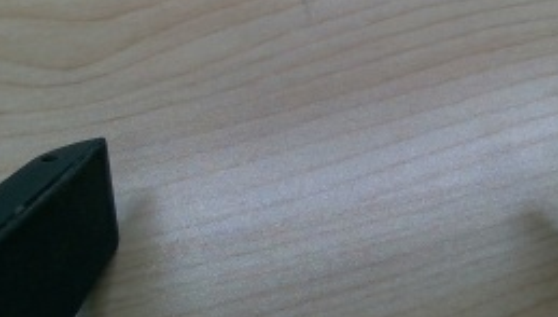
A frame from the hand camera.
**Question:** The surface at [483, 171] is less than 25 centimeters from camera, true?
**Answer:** yes

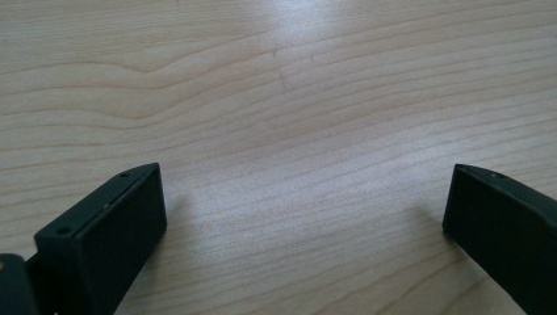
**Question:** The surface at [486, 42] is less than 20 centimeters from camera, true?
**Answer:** yes

